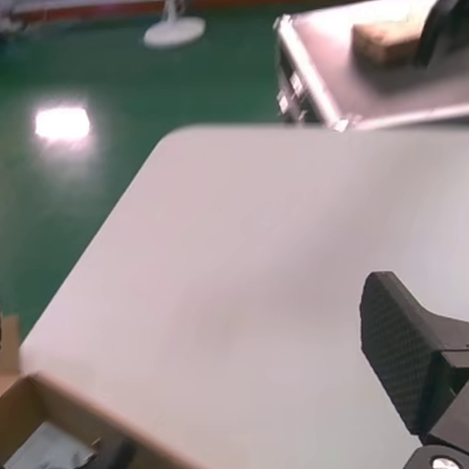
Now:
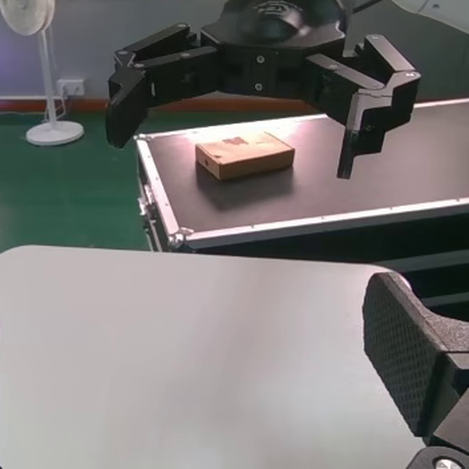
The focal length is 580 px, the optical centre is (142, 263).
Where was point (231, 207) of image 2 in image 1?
[400, 91]
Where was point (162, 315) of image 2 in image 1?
[371, 197]
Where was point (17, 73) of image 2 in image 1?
out of view
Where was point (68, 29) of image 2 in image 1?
out of view
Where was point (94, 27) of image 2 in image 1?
out of view
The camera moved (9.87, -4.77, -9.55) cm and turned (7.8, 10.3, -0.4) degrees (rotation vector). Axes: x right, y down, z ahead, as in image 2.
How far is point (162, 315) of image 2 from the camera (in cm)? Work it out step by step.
Same point in image 1: (371, 197)
Lens distortion: small
Without the rotation = (371, 197) rotated by (-7.8, -10.3, 0.4) degrees = (256, 279)
Shift in x = 256 - 162 = 94 px
Pixels from centre = 256 - 142 = 114 px
Depth = (focal length * move right - pixels from centre * move ahead) / shift = (580 * 9.87 - 114 * (-9.55)) / 94 = (5724.6 - (-1088.7)) / 94 = 6813.3 / 94 = 72.5 cm
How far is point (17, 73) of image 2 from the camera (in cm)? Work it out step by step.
Same point in image 1: out of view, so can't triangulate
Depth by eye ≈ 326.8 cm
